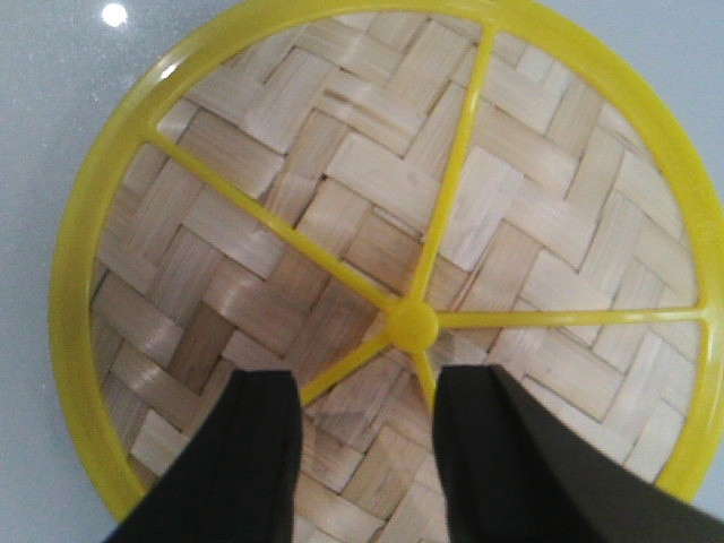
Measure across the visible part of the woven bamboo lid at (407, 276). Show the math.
Physical span ≈ 18.9 cm
Edge pixels: (94, 276), (697, 276)
Span in pixels = 697 - 94 = 603 px
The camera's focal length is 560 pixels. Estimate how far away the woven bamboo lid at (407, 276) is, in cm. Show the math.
Distance = focal length · physical span / span in pixels = 560 · 18.9 / 603 = 17.6 cm
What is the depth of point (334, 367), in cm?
15.7
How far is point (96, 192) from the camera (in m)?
0.173
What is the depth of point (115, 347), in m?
0.170
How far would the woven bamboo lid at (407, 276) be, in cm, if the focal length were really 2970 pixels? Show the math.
Distance = focal length · physical span / span in pixels = 2970 · 18.9 / 603 = 93.1 cm
